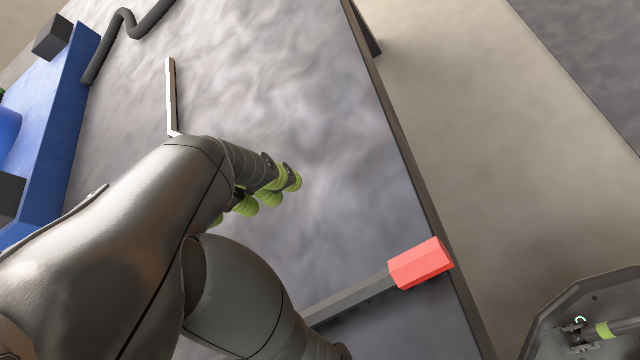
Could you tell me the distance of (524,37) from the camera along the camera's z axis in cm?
121.0

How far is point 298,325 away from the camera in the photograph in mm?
121

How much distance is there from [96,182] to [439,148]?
1019mm

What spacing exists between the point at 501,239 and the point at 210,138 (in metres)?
1.061

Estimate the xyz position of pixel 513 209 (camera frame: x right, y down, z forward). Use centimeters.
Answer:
(56.7, 8.6, 102.5)

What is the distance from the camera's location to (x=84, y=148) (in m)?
0.689

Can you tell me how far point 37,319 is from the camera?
0.199 ft

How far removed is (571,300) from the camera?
2.240 feet

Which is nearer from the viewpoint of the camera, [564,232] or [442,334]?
[442,334]

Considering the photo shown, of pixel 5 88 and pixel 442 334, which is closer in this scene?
pixel 442 334

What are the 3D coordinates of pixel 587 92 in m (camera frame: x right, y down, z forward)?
(0.787, -0.257, 1.029)

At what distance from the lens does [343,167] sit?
0.336 metres

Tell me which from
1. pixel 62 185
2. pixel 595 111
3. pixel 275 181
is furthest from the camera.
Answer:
pixel 595 111

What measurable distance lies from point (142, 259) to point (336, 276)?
234mm

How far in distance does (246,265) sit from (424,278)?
0.180 metres

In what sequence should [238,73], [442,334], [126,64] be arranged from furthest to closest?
[126,64]
[238,73]
[442,334]

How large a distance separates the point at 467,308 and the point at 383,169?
12.8 centimetres

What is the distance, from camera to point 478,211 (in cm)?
107.4

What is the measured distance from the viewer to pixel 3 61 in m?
5.607

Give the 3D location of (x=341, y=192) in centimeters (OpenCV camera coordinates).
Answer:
(2.0, 1.2, 32.6)

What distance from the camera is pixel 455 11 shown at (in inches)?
55.45

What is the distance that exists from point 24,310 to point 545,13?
4.973 ft

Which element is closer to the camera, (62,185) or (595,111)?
(62,185)
